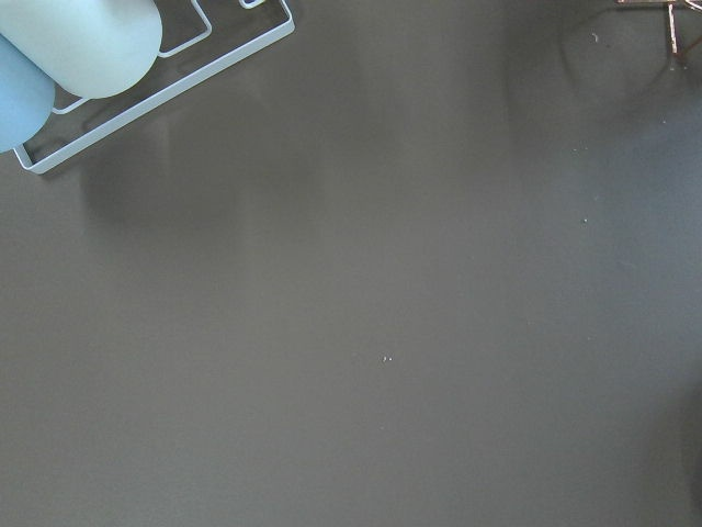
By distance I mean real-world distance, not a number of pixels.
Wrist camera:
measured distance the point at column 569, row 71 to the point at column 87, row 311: 39.8 cm
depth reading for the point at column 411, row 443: 36.2 cm
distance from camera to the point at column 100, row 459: 36.9 cm
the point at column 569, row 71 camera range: 37.7 cm
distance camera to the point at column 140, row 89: 38.6 cm
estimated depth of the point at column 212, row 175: 38.1 cm
